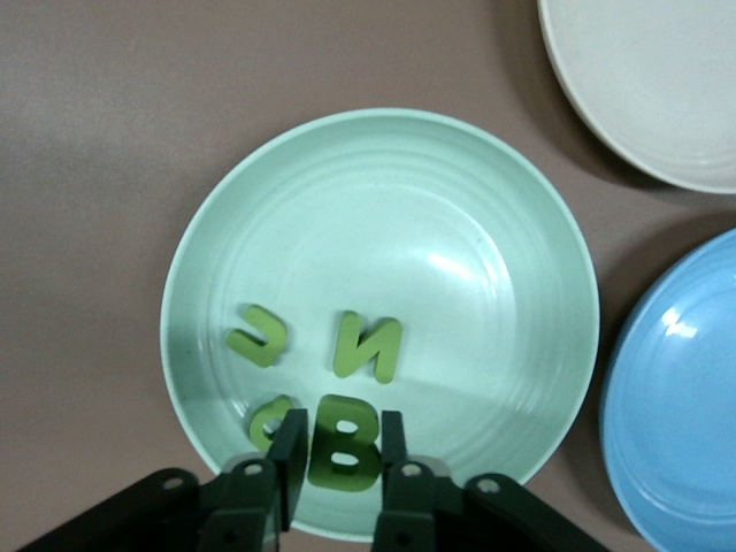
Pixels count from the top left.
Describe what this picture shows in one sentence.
A black gripper is positioned around a green letter B on a light green plate holding other green letters, with a white plate and a blue plate partly visible to the right.
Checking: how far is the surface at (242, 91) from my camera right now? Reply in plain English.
From the lens, the surface at (242, 91) is about 204 mm away.
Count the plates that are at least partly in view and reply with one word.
Three
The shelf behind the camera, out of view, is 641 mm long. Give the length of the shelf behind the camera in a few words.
641 mm
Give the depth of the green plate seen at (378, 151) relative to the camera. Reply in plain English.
The depth of the green plate seen at (378, 151) is 199 mm.
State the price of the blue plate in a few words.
Can't tell from the photo.
